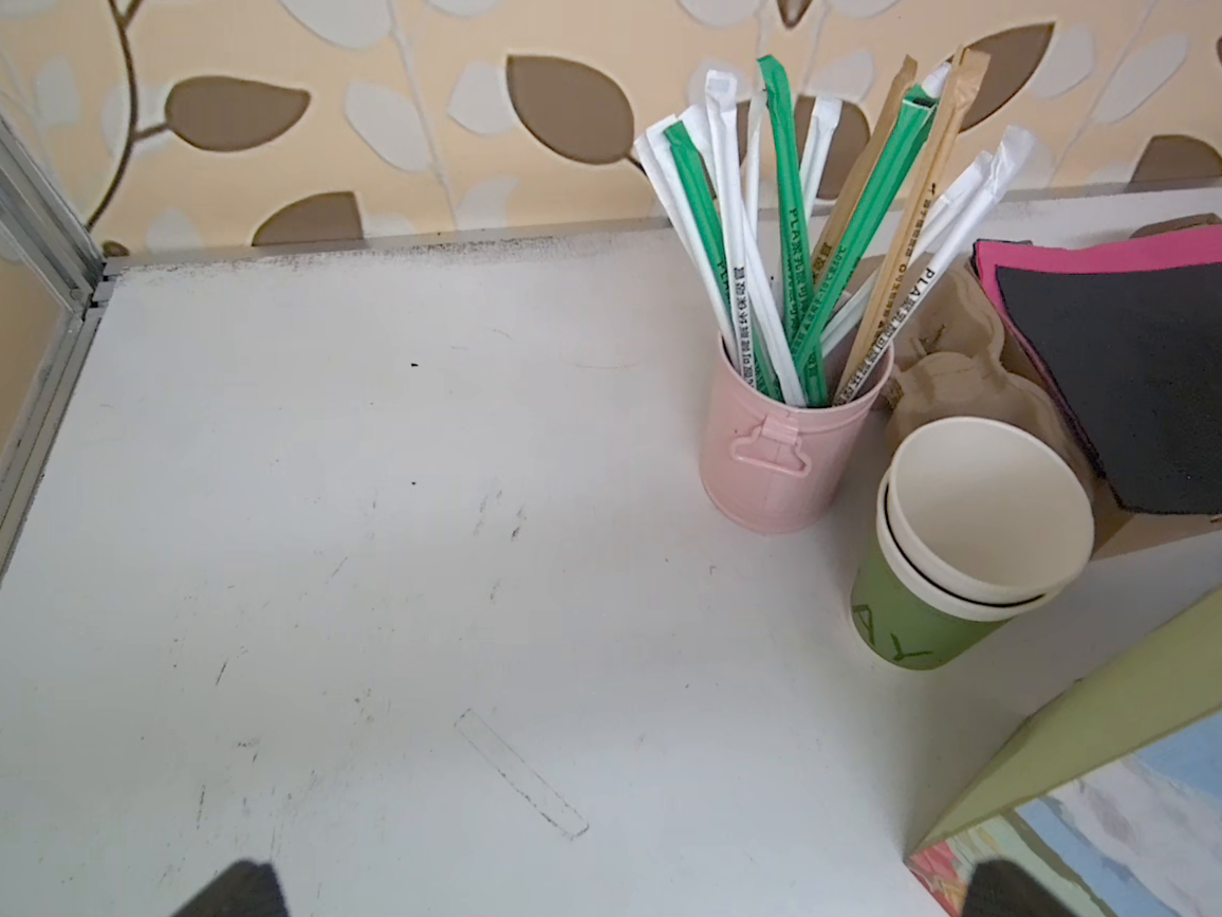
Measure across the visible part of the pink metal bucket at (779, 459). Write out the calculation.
Physical size ≈ 8.7 cm
Edges: (701, 437), (850, 456)
Size in the image = sqrt((850 - 701)^2 + (456 - 437)^2) = 150 px
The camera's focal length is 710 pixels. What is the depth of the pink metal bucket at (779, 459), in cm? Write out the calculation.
Depth = focal length * physical size / size in the image = 710 * 8.7 / 150 = 41.2 cm
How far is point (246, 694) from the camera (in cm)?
39.9
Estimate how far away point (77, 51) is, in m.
0.490
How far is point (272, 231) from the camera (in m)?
0.612
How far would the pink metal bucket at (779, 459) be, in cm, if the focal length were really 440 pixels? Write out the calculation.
Depth = focal length * physical size / size in the image = 440 * 8.7 / 150 = 25.5 cm
